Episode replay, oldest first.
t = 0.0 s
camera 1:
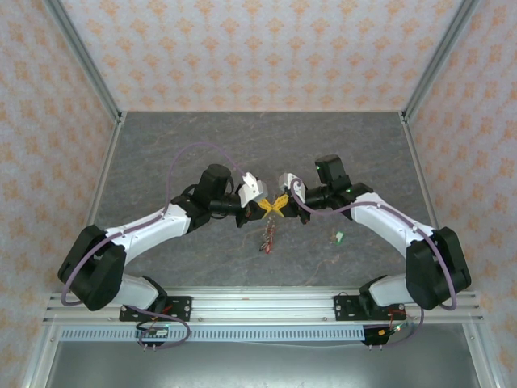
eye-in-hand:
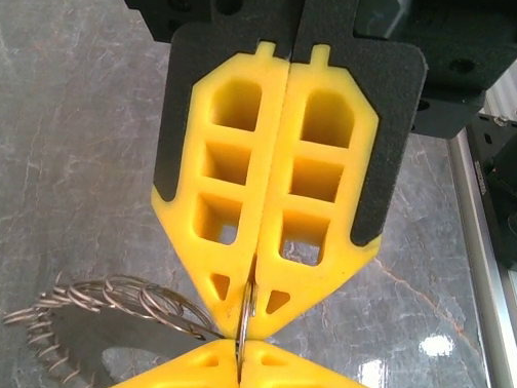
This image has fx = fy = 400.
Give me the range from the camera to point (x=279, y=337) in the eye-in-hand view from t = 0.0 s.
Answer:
10.3 inches
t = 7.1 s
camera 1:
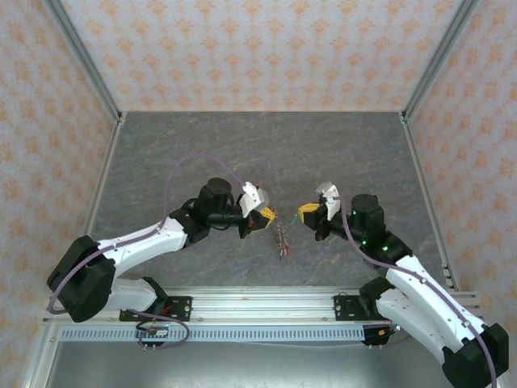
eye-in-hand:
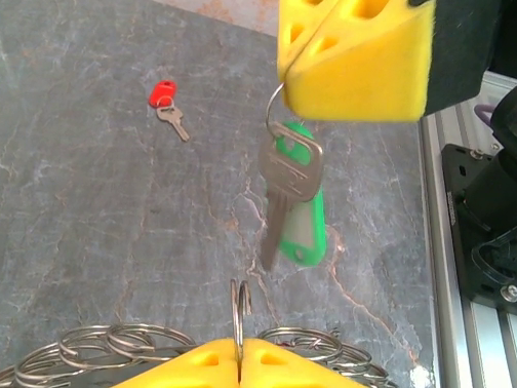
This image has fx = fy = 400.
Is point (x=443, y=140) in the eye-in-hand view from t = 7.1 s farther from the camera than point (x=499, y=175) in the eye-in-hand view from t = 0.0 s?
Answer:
Yes
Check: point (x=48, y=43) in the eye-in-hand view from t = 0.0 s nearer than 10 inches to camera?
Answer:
No
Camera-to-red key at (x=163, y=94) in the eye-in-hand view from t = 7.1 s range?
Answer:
16.7 inches
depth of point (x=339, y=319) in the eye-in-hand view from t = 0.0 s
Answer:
10.9 inches
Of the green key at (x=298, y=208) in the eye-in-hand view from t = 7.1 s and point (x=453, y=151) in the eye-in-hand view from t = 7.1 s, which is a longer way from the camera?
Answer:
Point (x=453, y=151) in the eye-in-hand view from t = 7.1 s
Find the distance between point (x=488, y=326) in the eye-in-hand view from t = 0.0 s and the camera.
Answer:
11.9 inches
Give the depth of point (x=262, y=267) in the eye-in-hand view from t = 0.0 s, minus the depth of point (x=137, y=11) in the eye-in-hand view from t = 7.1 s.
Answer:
-17.9 inches
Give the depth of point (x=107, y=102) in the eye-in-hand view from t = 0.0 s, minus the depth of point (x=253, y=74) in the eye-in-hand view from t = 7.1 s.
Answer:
-4.4 inches
